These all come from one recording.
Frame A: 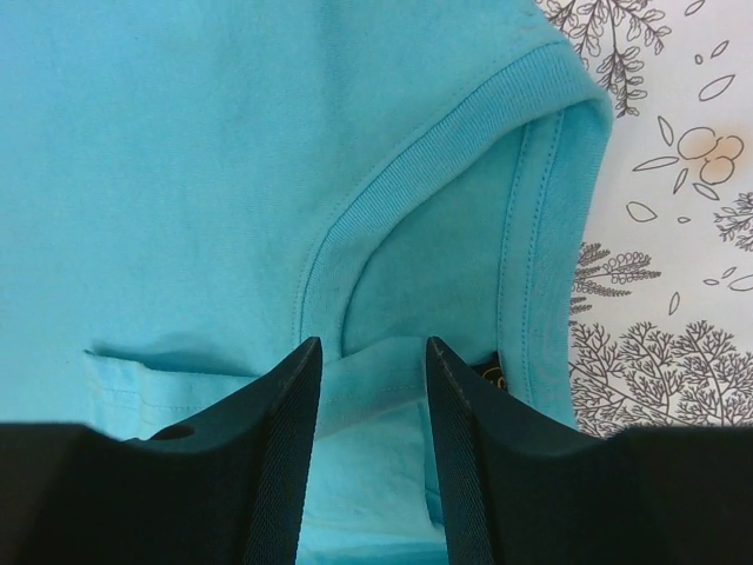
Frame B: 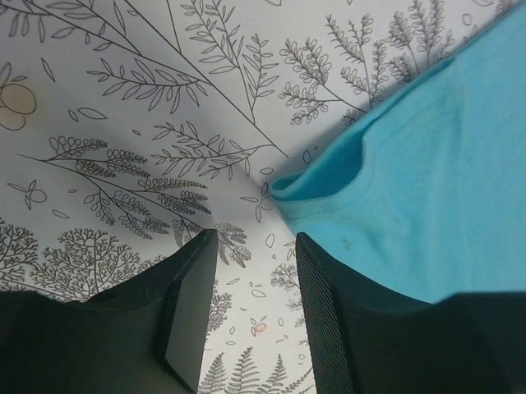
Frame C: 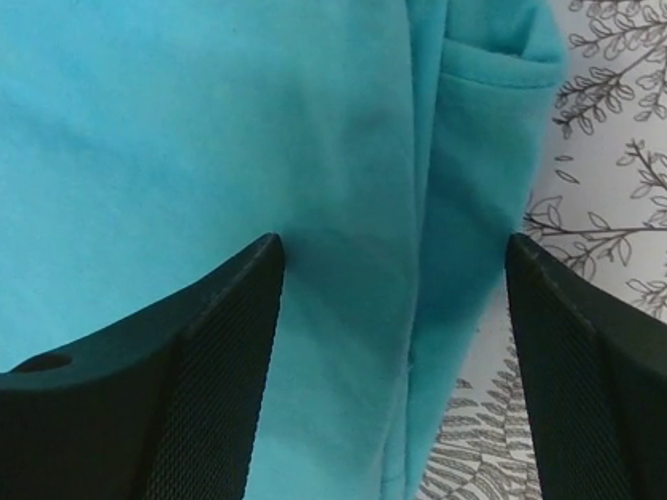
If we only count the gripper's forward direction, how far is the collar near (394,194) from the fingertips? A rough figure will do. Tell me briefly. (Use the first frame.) Something like 3 centimeters.
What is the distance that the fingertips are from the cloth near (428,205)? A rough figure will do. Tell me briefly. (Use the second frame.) 11 centimeters away.
